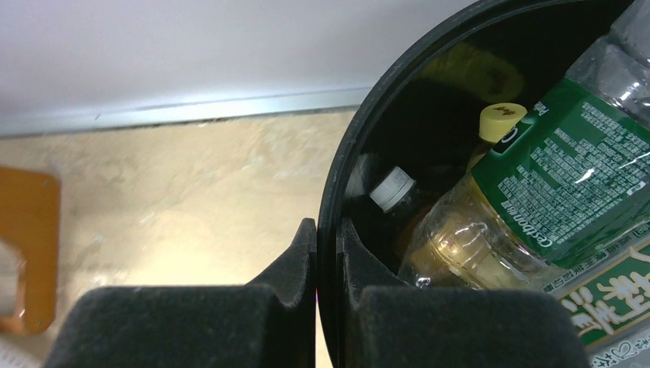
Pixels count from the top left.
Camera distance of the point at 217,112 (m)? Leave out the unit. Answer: 0.430
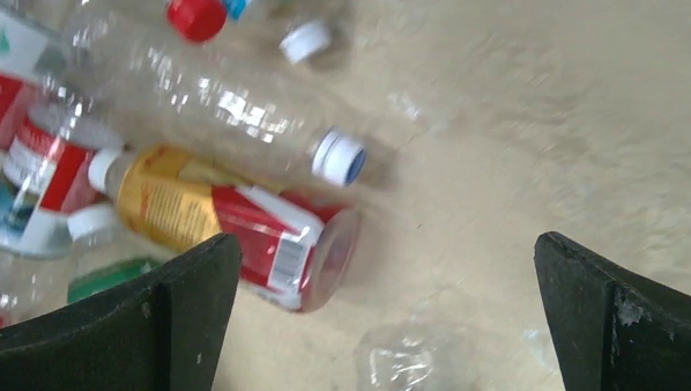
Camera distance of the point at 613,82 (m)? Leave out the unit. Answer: 0.278
